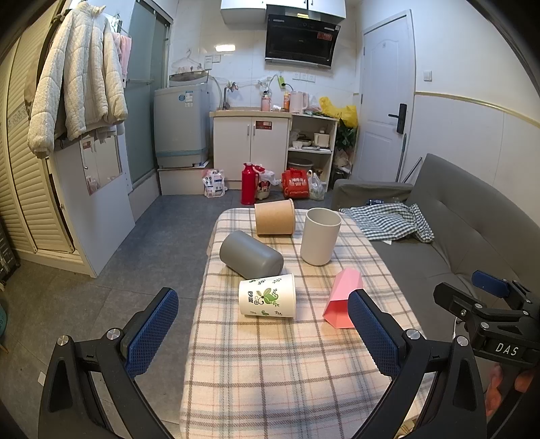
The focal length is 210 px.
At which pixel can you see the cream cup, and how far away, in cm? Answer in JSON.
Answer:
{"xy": [318, 237], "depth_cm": 37.9}

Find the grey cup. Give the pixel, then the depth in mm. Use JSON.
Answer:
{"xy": [252, 255], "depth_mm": 345}

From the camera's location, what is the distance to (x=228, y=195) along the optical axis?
1.98 m

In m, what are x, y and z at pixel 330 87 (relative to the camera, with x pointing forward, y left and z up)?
(1.819, -0.768, 1.601)

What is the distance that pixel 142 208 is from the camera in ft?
5.27

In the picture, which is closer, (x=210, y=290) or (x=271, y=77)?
(x=210, y=290)

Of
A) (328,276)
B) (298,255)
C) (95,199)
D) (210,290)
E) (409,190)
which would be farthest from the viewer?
(409,190)

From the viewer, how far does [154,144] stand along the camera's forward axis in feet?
5.51

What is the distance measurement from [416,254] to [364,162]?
54.68 inches

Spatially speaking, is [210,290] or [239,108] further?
[239,108]

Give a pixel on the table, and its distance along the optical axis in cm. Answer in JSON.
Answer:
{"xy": [270, 387], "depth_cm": 21.3}

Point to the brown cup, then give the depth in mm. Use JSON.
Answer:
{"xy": [274, 217], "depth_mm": 462}

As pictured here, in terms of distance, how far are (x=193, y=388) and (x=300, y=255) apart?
0.33 metres

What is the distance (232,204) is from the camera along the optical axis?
5.952 ft

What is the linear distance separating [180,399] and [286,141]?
2.02 metres

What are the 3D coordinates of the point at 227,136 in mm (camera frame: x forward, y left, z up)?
(1784, 324, 881)

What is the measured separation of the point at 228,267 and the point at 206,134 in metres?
1.82

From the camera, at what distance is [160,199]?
186.6 cm

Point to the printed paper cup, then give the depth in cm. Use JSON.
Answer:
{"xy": [266, 295], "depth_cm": 28.2}

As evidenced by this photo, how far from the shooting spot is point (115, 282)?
0.94 m

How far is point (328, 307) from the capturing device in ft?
0.95

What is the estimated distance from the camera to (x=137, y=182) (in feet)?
4.94
